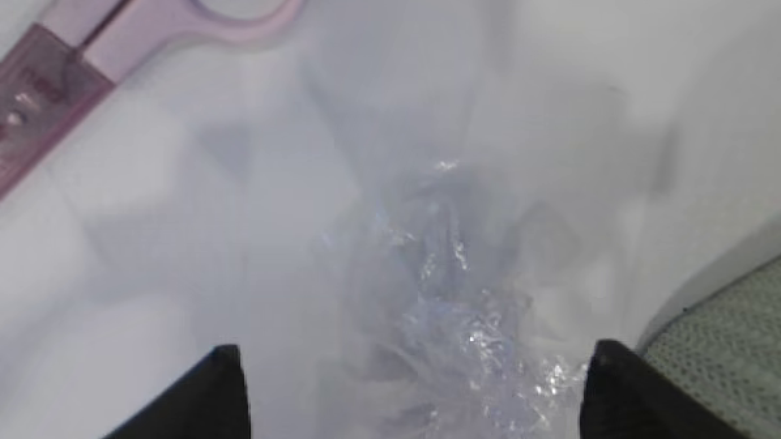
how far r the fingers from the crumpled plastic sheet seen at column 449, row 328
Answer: 70 mm away.
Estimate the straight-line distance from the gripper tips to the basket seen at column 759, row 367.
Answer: It measures 114 mm.
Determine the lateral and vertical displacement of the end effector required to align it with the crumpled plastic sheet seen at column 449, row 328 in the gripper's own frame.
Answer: Go 12 mm right and 33 mm down.
